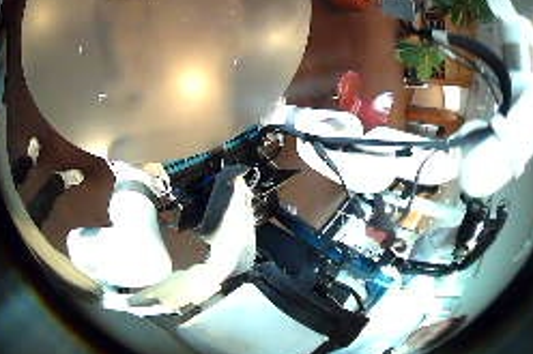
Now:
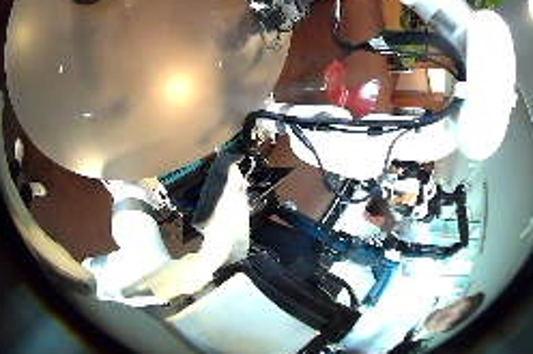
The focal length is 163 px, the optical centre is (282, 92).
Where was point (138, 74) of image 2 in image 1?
[156, 62]
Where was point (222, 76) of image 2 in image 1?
[237, 75]
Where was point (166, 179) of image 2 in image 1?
[170, 167]
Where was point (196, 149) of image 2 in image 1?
[204, 139]
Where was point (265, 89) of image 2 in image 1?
[278, 91]
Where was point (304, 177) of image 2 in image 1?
[307, 180]
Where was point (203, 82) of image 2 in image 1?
[218, 77]
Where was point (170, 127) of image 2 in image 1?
[182, 117]
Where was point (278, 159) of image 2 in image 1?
[283, 161]
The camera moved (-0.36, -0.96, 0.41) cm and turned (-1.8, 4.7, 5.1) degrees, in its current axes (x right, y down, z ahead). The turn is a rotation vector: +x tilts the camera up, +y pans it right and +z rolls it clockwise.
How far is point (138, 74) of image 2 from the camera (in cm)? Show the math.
In image 1: (156, 62)
Lens distortion: too large to triangulate
Depth by eye ≈ 25.0 cm
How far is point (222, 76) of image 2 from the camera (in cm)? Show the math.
In image 1: (237, 75)
Lens distortion: small
With the camera's turn undone = (237, 75) rotated by (1.8, -4.7, -5.1) degrees = (220, 74)
Parallax in x = 220 - 222 = -2 px, too small to triangulate
Depth by eye ≈ 38.7 cm
